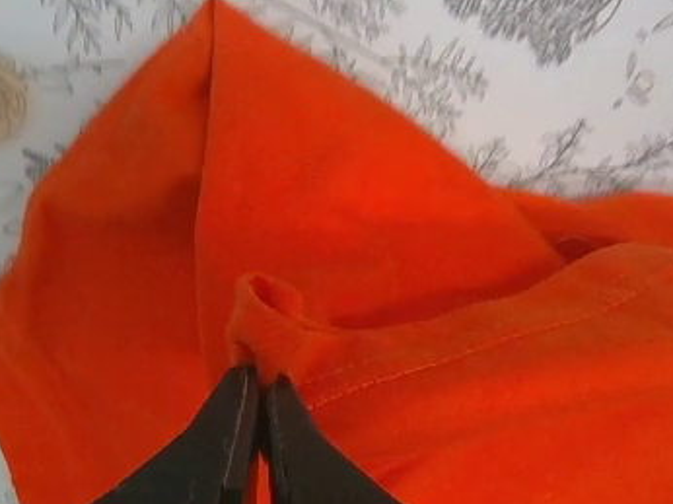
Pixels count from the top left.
Along the viewing direction, how far away is the spot at (170, 41)? Report lengths in cm. Round it. Say it as you would aloud.

Twenty-three centimetres.

Along the viewing direction, how far away is the spot at (528, 285)? Report lengths in cm. Round it. Say it as you would aloud.

Twenty-three centimetres.

Along the viewing direction, how far away is the spot at (565, 401)? Report lengths in cm. Round it. Say it as you would aloud.

Twenty-three centimetres.

Along the viewing direction, how far away is the spot at (131, 265)? Report lengths in cm. Round it. Say it as you would aloud.

Twenty-three centimetres.

Along the viewing direction, how far away is the spot at (388, 113)? Report lengths in cm. Round it. Say it as you would aloud.

Twenty-two centimetres.

